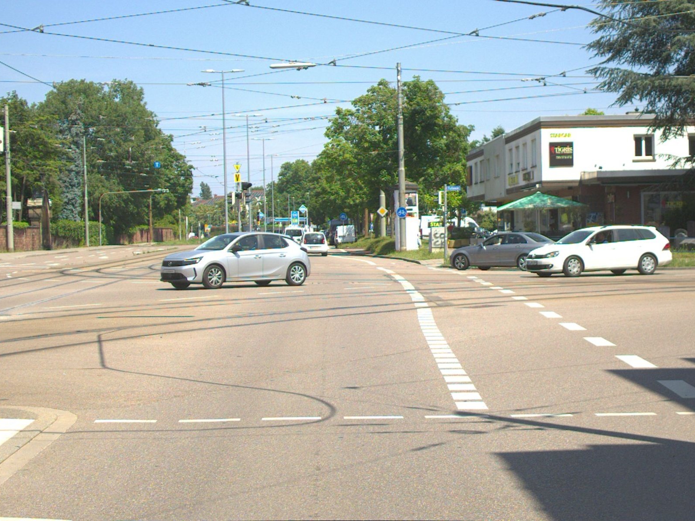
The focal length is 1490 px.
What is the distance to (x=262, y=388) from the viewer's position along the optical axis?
46.9 feet

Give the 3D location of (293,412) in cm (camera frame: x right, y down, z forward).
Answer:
(-45, 124, 1228)

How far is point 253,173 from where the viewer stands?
216 ft

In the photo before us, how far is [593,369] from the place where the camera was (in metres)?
15.8

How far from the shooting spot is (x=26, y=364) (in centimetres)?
1690

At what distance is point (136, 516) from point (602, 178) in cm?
6785

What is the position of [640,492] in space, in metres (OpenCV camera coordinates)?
(1.72, 1.36, 8.77)

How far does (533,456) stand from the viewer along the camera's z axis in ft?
33.0

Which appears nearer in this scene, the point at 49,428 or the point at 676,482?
the point at 676,482

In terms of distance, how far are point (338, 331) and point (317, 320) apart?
267 centimetres

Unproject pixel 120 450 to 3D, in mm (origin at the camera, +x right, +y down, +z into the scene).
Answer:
(-1591, 1323, 10413)

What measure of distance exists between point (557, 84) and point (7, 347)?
938 inches

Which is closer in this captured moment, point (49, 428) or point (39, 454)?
point (39, 454)

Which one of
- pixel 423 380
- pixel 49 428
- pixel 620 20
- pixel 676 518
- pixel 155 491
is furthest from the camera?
pixel 620 20

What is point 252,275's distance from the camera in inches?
1484

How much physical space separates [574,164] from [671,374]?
6232cm

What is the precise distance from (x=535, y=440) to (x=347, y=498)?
2566 mm

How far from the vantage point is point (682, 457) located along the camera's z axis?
9968mm

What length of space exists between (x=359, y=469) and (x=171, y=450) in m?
1.64

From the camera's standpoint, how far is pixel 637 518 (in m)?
8.01

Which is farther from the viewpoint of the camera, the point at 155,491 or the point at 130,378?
the point at 130,378

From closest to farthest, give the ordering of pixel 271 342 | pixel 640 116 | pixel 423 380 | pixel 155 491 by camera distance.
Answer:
pixel 155 491, pixel 423 380, pixel 271 342, pixel 640 116

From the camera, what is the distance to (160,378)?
1525cm
